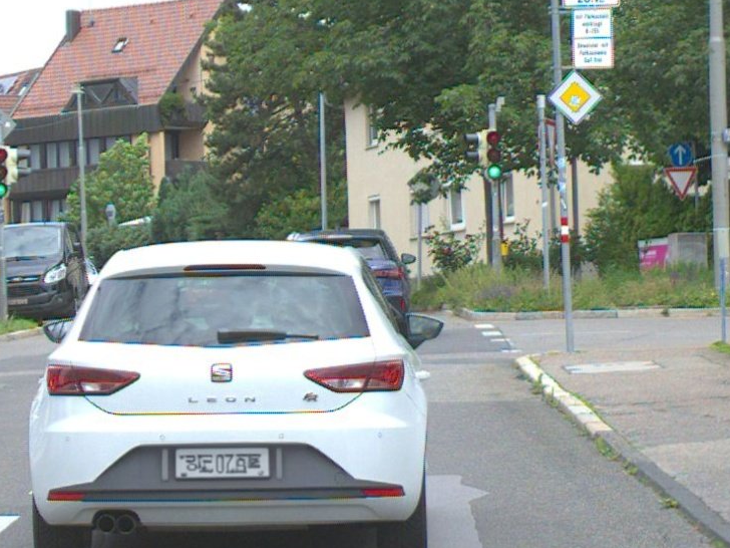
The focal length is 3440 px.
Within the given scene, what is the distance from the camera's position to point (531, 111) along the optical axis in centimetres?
6057

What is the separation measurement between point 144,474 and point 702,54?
133ft

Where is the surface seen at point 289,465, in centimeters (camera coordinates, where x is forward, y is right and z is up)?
(1401, -31, -77)

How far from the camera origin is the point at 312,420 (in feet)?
46.1

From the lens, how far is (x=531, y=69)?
6310 centimetres

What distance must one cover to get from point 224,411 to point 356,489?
24.7 inches

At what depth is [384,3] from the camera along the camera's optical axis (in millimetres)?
65095

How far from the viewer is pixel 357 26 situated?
67145mm

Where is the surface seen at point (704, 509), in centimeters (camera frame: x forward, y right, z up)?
(1800, 177, -122)

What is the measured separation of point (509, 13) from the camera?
62.8 m

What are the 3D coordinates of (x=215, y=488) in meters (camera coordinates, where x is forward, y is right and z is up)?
(13.91, -0.61, -0.86)

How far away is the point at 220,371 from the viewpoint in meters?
14.0

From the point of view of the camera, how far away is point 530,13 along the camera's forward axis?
6289 centimetres

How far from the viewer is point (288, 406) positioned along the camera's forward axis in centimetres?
1404
